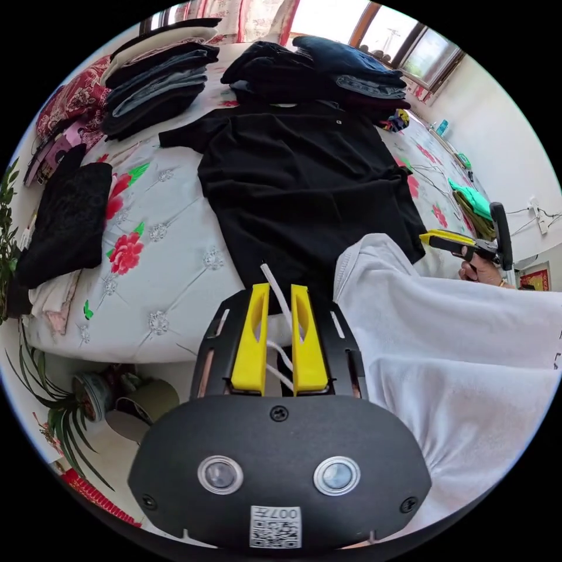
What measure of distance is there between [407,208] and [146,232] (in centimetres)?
61.4

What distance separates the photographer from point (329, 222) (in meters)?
0.288

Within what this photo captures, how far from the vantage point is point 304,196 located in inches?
11.22

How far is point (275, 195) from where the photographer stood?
0.279m

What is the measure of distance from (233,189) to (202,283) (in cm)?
18.6

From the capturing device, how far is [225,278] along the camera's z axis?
244 millimetres

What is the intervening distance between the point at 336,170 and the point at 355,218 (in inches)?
5.74

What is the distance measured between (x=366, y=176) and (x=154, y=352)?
1.959 feet

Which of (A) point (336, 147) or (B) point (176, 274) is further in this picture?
(A) point (336, 147)

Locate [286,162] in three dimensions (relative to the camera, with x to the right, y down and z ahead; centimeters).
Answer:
(0.8, -27.8, 30.9)

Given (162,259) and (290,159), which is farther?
(290,159)

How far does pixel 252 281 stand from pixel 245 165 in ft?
0.842

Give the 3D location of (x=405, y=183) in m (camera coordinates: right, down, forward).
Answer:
(0.352, -0.295, 0.337)

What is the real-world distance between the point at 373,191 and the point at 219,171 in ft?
1.127

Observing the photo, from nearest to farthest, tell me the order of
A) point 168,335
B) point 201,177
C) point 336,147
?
point 168,335 < point 201,177 < point 336,147

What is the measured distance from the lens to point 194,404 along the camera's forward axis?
0.151ft

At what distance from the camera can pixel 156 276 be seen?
22.5 cm

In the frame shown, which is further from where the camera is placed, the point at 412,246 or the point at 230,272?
the point at 412,246

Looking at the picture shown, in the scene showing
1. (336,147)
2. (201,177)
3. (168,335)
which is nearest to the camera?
(168,335)

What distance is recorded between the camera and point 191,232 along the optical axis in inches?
9.89

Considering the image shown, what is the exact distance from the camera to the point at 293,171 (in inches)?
12.04

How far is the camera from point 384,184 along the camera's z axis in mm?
320

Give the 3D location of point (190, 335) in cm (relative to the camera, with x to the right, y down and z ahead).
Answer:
(-13.9, 7.3, 21.8)
